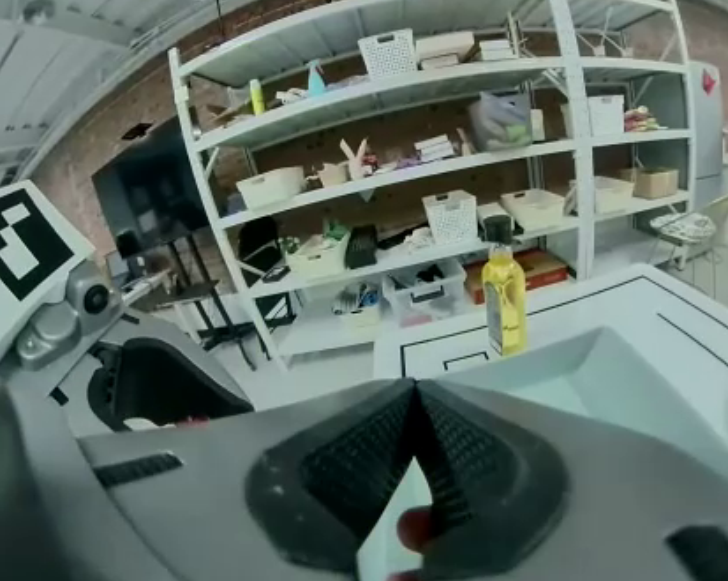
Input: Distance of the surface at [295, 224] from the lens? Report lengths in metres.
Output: 2.056
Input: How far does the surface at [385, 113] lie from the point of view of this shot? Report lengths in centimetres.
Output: 159.1
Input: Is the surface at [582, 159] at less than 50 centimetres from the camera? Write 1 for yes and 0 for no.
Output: 0
